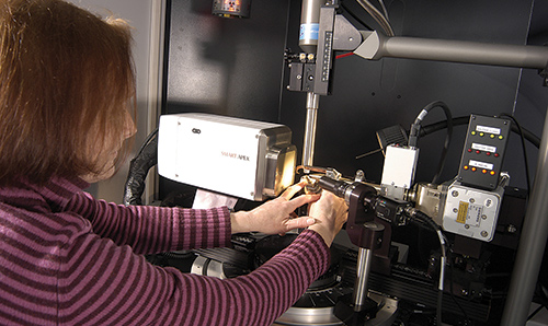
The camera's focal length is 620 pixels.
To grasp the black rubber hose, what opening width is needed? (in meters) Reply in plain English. A grasp on the black rubber hose requires a jaw opening of about 0.05 m.
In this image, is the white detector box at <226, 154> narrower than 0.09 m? nope
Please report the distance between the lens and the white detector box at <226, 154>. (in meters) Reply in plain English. The white detector box at <226, 154> sits 1.30 m from the camera.
